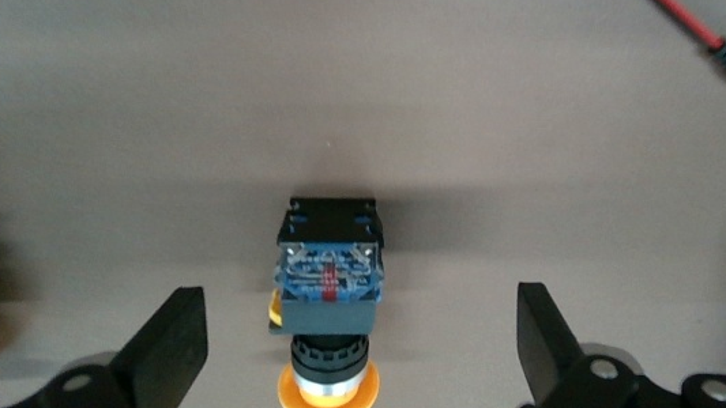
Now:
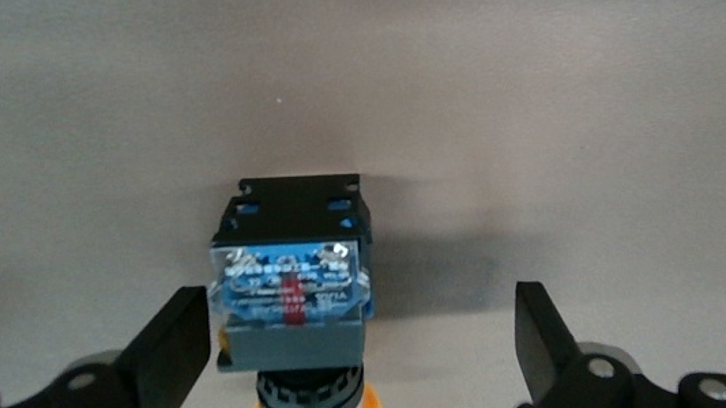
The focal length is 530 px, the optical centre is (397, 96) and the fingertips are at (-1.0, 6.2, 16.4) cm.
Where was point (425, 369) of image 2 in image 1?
[412, 352]
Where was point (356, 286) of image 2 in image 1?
[373, 275]
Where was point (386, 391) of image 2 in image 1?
[381, 367]
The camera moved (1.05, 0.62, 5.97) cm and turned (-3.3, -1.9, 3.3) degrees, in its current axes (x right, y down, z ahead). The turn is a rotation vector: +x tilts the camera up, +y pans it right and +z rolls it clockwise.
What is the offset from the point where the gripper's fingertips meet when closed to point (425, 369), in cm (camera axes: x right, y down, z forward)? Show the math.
Match in image 1: (412, 352)
Lens distortion: small
Corrected for the turn = (412, 352) rotated by (3.3, 1.9, -3.3) degrees = (443, 314)
Parallax in y = 314 - 369 = -55 px
Pixels from centre = 314 - 96 = 218 px
Depth = (focal length * move down - pixels from centre * move ahead) / parallax = (530 * 0.62 - 218 * 5.97) / (-55) = (328.6 - 1301.46) / (-55) = -972.86 / (-55) = 17.7 cm
Right of the camera = (x - centre x) * depth / focal length = (425 - 397) * 17.7 / 530 = 0.9 cm
Down from the camera = (y - centre y) * depth / focal length = (369 - 96) * 17.7 / 530 = 9.1 cm
From the fingertips = (right, down, depth) - fingertips = (0.9, 9.1, 17.7) - (-1.0, 6.2, 16.4) = (1.9, 2.9, 1.3) cm
Between the fingers? no
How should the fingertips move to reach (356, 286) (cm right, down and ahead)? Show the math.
Match in image 1: (373, 275)
Lens distortion: small
Corrected for the turn = (373, 275) rotated by (3.3, 1.9, -3.3) degrees = (400, 242)
Parallax in x = 400 - 356 = 44 px
Pixels from centre = 400 - 397 = 3 px
Depth = (focal length * move right - pixels from centre * move ahead) / parallax = (530 * 1.05 - 3 * 5.97) / 44 = (556.5 - 17.91) / 44 = 538.59 / 44 = 12.2 cm
Right of the camera = (x - centre x) * depth / focal length = (356 - 397) * 12.2 / 530 = -0.9 cm
Down from the camera = (y - centre y) * depth / focal length = (286 - 96) * 12.2 / 530 = 4.4 cm
From the fingertips = (right, down, depth) - fingertips = (-0.9, 4.4, 12.2) - (-1.0, 6.2, 16.4) = (0.1, -1.8, -4.2) cm
Between the fingers? no
